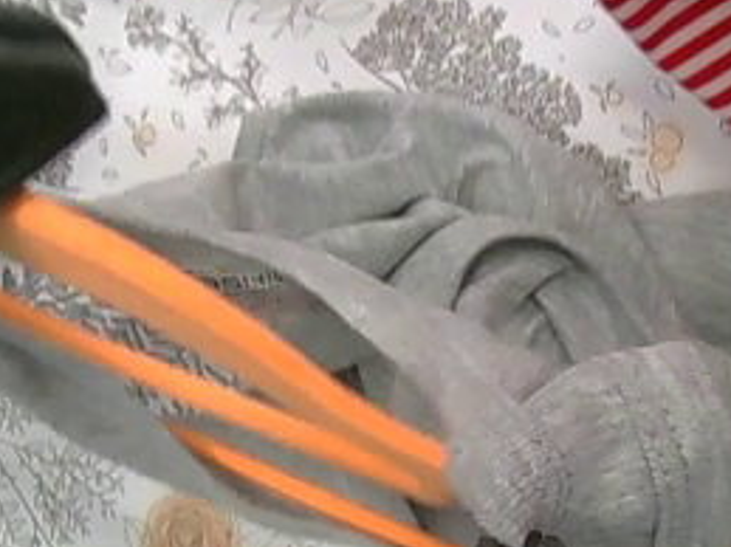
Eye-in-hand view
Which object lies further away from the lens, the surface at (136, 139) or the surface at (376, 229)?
The surface at (136, 139).
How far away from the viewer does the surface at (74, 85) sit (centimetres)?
17.6 cm.
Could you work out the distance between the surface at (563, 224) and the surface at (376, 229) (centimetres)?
6.0 cm.
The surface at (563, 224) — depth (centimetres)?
35.4 cm.
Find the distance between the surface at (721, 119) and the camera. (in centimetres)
37.7 cm.
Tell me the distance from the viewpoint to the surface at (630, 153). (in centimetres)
38.7 cm.
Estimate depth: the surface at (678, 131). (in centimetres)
38.2 cm.
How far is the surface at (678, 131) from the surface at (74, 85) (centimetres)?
25.7 cm.
